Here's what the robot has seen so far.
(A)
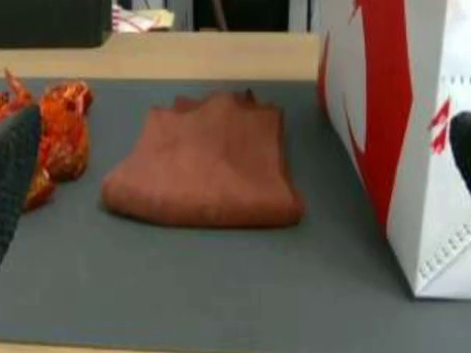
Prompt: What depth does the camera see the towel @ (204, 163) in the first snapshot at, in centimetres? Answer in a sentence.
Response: From the lens, the towel @ (204, 163) in the first snapshot is about 38.8 centimeters away.

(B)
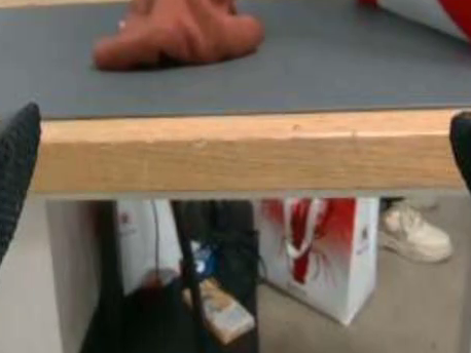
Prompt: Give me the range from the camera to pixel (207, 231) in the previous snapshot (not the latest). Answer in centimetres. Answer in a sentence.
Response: Measured from the camera, pixel (207, 231) in the previous snapshot (not the latest) is 34.8 centimeters away.

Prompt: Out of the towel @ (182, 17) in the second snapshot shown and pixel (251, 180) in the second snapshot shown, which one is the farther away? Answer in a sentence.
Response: Ranking the towel @ (182, 17) in the second snapshot shown and pixel (251, 180) in the second snapshot shown by depth, the farther comes out as the towel @ (182, 17) in the second snapshot shown.

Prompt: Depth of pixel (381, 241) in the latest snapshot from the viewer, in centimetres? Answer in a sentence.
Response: Pixel (381, 241) in the latest snapshot is at a depth of 160.9 centimeters.

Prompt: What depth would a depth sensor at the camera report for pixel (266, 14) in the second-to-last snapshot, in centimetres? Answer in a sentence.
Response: From the lens, pixel (266, 14) in the second-to-last snapshot is about 282.0 centimeters away.

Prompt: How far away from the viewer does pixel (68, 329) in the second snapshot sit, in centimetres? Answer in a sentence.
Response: The depth at pixel (68, 329) in the second snapshot is 112.8 centimeters.

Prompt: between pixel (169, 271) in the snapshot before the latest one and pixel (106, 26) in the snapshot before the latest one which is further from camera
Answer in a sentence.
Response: Comparing how far pixel (169, 271) in the snapshot before the latest one and pixel (106, 26) in the snapshot before the latest one are from the camera, the farther is pixel (106, 26) in the snapshot before the latest one.

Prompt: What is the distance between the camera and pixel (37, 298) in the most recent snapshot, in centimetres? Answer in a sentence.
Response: The distance between the lens and pixel (37, 298) in the most recent snapshot is 106.6 centimeters.

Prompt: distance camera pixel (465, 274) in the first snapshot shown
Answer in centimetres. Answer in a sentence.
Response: Pixel (465, 274) in the first snapshot shown is at a depth of 29.2 centimeters.

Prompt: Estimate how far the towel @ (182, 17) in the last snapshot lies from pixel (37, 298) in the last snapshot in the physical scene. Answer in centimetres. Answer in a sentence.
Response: Pixel (37, 298) in the last snapshot and the towel @ (182, 17) in the last snapshot sit about 87.3 centimeters from each other.

